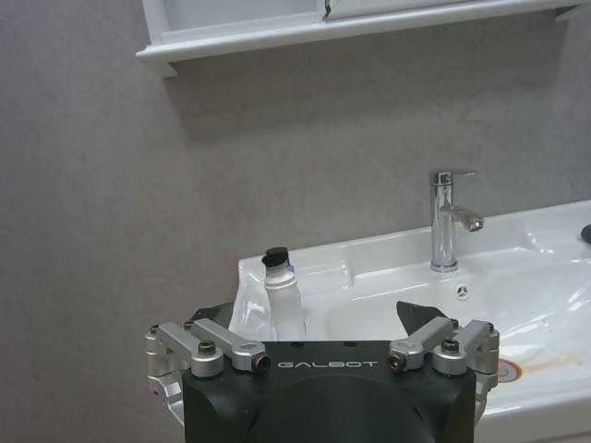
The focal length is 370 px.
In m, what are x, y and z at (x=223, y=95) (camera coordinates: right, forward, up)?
(-0.137, 0.671, 0.242)

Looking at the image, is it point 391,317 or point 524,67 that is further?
point 524,67

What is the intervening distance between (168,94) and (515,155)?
694 mm

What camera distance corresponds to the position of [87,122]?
66.3 cm

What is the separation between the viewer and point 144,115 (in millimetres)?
668

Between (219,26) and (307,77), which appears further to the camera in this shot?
(307,77)

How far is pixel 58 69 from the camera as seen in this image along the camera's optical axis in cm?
64.3

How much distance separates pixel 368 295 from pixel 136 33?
62.4cm

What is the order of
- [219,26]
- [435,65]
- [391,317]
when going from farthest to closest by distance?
1. [435,65]
2. [391,317]
3. [219,26]

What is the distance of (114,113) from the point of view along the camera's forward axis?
2.178 feet

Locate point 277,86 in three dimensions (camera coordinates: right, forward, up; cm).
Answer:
(-3.6, 67.5, 26.1)

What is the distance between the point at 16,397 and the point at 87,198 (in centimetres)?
45.5

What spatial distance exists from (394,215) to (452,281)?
0.560 ft

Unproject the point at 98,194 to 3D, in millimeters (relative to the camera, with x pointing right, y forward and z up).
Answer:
(-378, 689, 61)

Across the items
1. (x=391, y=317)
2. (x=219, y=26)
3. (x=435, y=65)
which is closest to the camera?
(x=219, y=26)

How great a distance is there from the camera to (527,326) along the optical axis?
62.5 centimetres

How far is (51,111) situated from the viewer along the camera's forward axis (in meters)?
0.655

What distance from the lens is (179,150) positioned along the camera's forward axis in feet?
2.247

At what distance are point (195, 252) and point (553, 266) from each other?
672mm

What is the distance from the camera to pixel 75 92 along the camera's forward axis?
0.652m

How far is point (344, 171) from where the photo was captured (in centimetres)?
71.6

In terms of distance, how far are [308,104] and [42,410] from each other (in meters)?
0.841

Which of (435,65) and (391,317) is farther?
(435,65)
